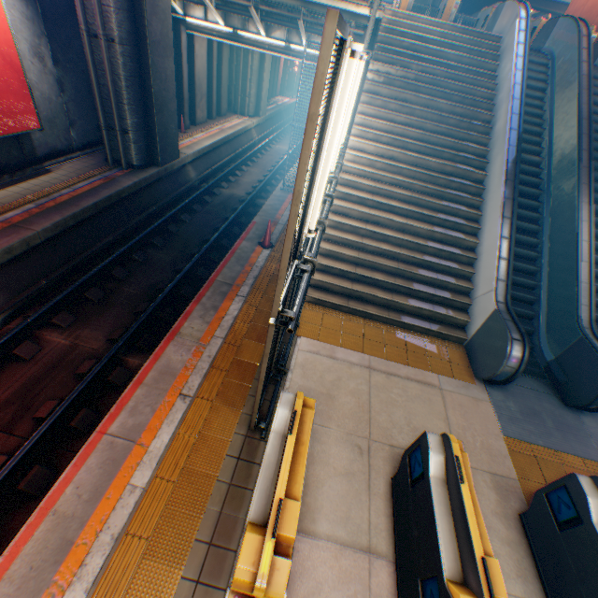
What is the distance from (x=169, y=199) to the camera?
12250mm

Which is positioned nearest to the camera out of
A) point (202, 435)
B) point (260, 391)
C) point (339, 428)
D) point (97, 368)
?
point (260, 391)

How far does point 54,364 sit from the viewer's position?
623 centimetres

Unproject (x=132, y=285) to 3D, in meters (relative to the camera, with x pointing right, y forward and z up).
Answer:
(-4.70, 8.42, 0.38)

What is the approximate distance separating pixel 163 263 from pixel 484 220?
933 cm

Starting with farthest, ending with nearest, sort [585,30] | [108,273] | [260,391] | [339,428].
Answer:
1. [585,30]
2. [108,273]
3. [339,428]
4. [260,391]

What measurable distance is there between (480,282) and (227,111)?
22614mm

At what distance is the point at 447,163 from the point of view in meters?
8.37

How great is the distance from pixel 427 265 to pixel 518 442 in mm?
4222

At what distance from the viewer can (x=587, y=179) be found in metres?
7.79

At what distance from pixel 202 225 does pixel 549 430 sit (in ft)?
38.5

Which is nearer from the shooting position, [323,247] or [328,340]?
[328,340]

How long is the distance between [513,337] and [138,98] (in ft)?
43.1

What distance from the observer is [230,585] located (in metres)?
2.51

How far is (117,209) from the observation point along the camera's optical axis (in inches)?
396

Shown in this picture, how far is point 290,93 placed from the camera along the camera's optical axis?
3778 centimetres

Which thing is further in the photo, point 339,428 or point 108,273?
point 108,273

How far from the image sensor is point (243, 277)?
7.70 metres

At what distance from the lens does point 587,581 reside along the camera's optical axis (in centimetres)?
344

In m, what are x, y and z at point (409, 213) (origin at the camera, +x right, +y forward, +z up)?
(2.98, 8.04, 2.30)

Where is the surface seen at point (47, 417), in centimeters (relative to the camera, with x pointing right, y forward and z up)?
(-449, 533, -211)

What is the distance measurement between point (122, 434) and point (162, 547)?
159 cm

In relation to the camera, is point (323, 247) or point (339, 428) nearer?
point (339, 428)
